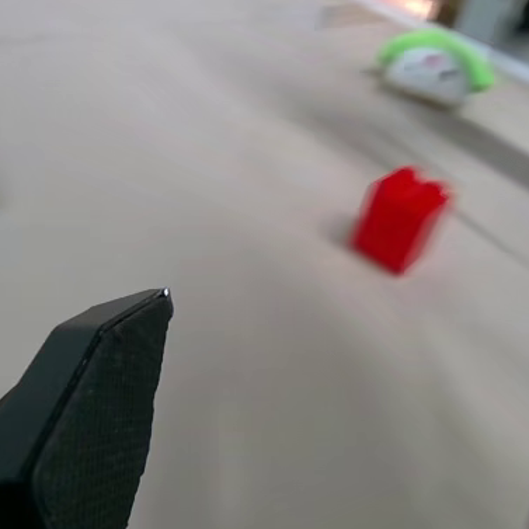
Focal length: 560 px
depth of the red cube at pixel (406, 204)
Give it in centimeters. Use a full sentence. The distance between the lens and the red cube at pixel (406, 204) is 24.9 centimeters.
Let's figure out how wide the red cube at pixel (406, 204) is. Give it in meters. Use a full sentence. The physical width of the red cube at pixel (406, 204) comes out to 0.034 meters.
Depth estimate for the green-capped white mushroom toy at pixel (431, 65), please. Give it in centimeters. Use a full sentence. The z-distance from the camera to the green-capped white mushroom toy at pixel (431, 65) is 44.3 centimeters.
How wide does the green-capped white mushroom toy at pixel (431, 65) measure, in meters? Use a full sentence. The green-capped white mushroom toy at pixel (431, 65) measures 0.059 meters across.
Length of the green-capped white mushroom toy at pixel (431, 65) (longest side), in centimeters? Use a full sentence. In the real world, the longest dimension of the green-capped white mushroom toy at pixel (431, 65) is about 9.7 centimeters.
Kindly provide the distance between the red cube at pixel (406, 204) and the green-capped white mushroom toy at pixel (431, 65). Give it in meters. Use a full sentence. The 3D distance between the red cube at pixel (406, 204) and the green-capped white mushroom toy at pixel (431, 65) comes to 0.243 meters.
